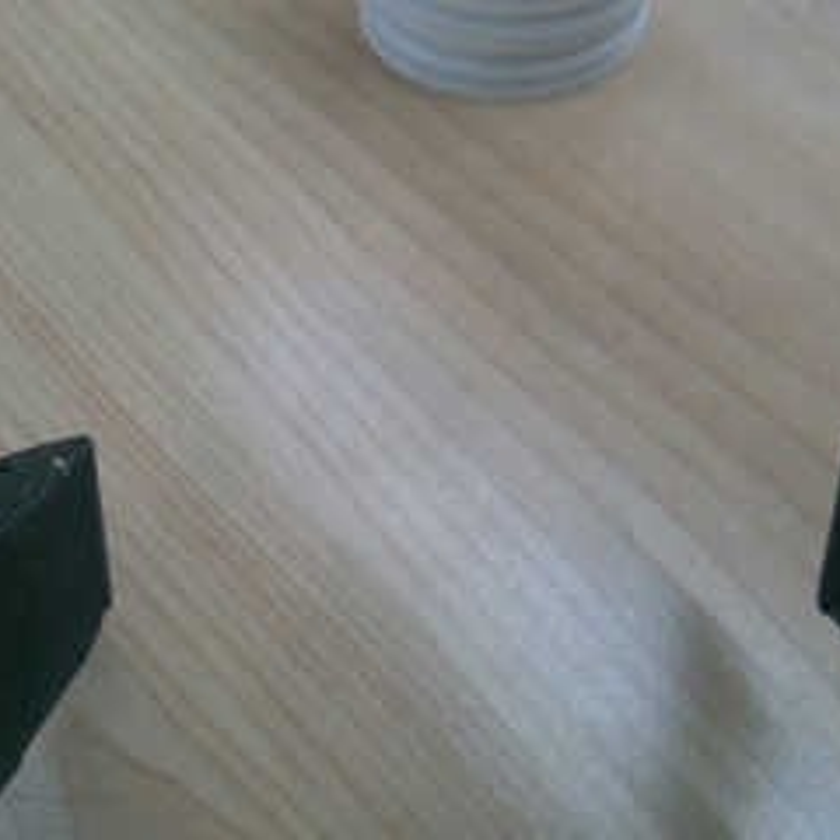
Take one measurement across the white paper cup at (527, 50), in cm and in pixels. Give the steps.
True span: about 6.1 cm
Opposite edges: (376, 50), (631, 50)
Apparent span = 631 - 376 = 255 px
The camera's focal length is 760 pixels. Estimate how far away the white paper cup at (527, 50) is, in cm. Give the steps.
Distance from the camera = focal length * true span / apparent span = 760 * 6.1 / 255 = 18.2 cm
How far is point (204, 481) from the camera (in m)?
0.132
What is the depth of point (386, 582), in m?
0.122
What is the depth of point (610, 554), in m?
0.123
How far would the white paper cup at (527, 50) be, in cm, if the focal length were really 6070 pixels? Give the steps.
Distance from the camera = focal length * true span / apparent span = 6070 * 6.1 / 255 = 145.2 cm
